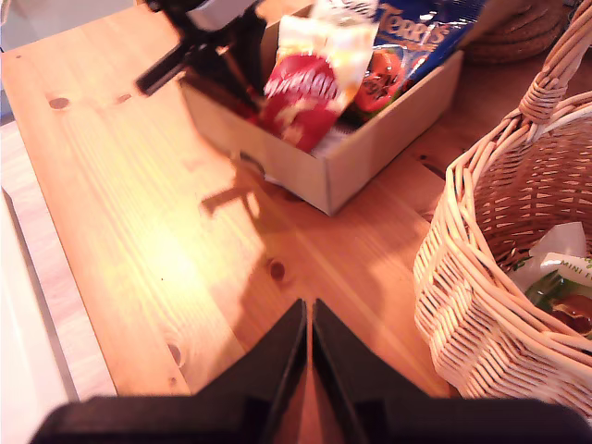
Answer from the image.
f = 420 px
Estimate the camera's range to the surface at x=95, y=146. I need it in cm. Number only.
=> 47.7
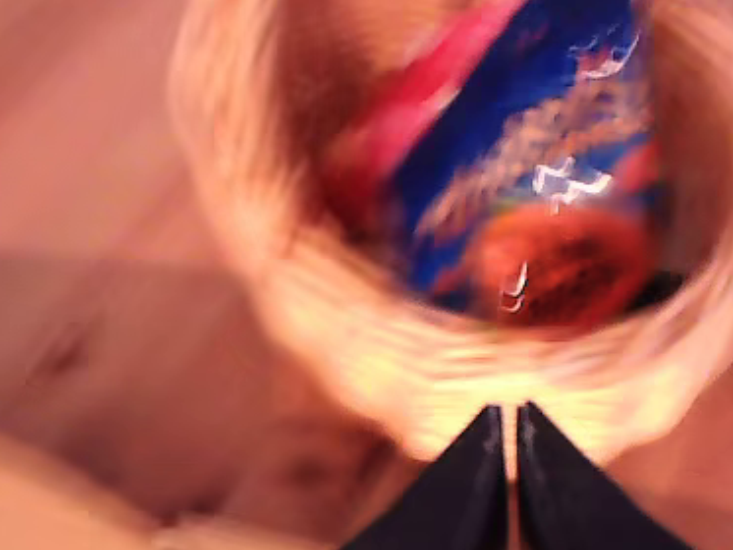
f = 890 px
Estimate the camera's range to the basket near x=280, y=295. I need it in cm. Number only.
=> 28.0
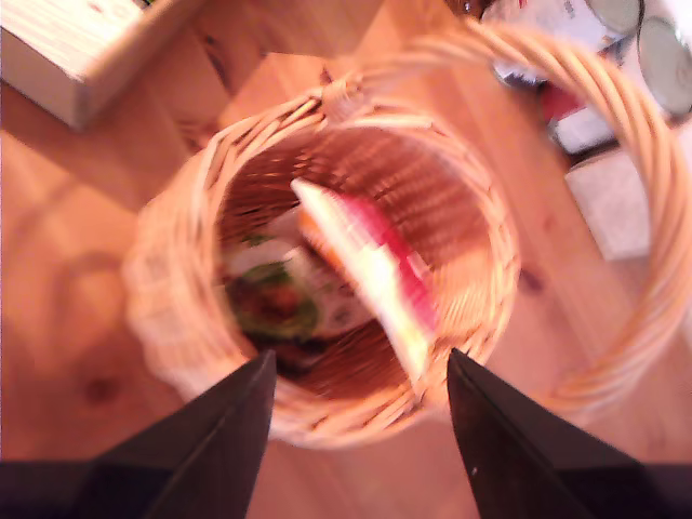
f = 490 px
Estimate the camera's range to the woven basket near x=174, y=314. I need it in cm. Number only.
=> 21.5
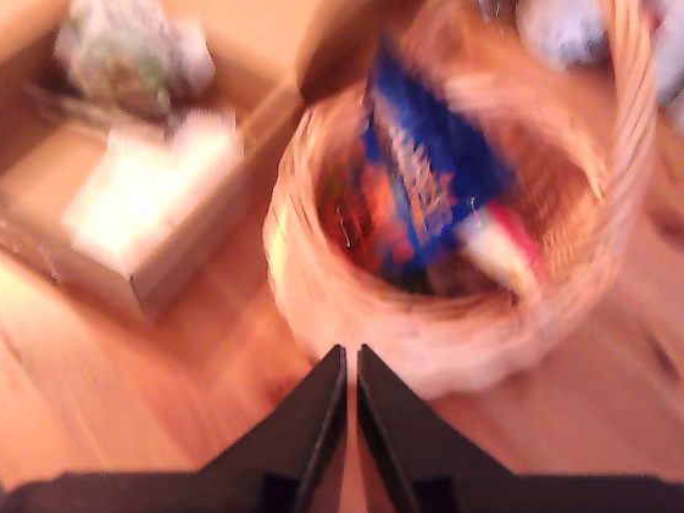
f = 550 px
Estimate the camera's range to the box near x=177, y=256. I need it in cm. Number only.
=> 38.1
